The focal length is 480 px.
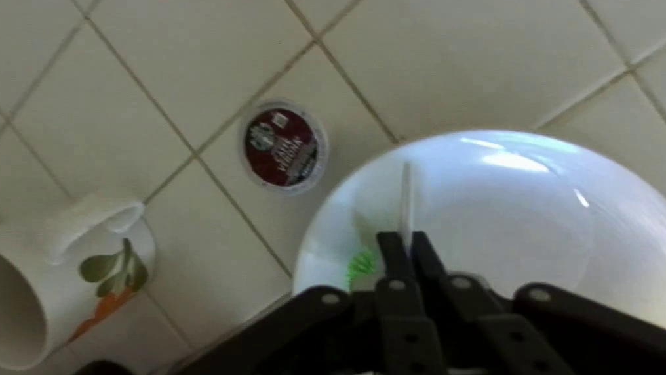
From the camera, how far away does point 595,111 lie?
24.7cm

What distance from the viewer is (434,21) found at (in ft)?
0.845

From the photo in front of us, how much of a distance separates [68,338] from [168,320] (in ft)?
0.301

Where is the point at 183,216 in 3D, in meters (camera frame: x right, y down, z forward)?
(-0.106, 0.021, 0.337)

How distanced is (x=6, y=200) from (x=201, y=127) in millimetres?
199

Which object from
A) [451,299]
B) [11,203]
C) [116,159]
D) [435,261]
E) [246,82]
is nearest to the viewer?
[451,299]

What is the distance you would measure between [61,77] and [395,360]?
13.27 inches

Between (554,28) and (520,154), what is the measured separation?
64mm

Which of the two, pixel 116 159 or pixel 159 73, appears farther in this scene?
pixel 116 159

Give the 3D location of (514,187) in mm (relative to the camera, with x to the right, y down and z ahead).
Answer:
(96, 0, 259)

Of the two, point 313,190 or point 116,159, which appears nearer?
point 313,190

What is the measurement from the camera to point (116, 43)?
316 millimetres

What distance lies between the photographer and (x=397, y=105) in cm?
27.5

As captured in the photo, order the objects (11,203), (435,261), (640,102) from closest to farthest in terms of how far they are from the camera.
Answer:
1. (435,261)
2. (640,102)
3. (11,203)

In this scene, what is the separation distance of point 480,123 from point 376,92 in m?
0.060

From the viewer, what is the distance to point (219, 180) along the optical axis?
322 mm

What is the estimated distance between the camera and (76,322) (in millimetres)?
279

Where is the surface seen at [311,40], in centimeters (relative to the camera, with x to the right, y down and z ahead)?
(-1.3, -8.4, 27.9)

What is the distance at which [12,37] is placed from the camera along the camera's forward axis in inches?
13.35

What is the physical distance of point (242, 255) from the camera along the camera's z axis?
33.2 cm

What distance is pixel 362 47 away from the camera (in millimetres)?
272

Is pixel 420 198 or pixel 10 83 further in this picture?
pixel 10 83

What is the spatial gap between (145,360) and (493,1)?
35.8 centimetres
